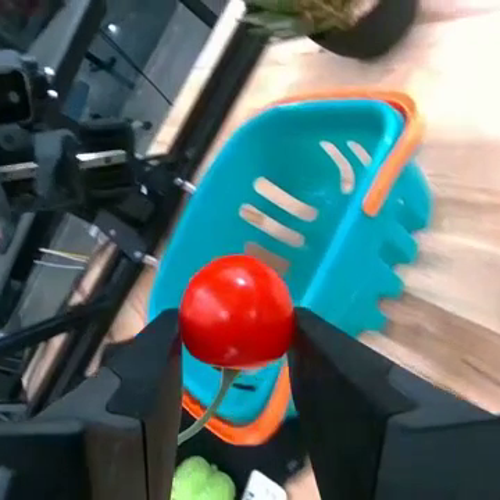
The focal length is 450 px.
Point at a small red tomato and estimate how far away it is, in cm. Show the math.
Pixel: (236, 306)
Edges: (179, 311), (293, 311)
Size in the image = 293 - 179 = 114 px
Real size ≈ 2.5 cm
Distance from the camera = focal length * real size / size in the image = 450 * 2.5 / 114 = 9.9 cm
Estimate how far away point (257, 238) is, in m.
0.40
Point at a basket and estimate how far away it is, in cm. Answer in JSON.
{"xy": [310, 200], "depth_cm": 40.2}
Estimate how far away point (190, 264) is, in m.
0.38
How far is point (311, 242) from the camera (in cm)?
39.1
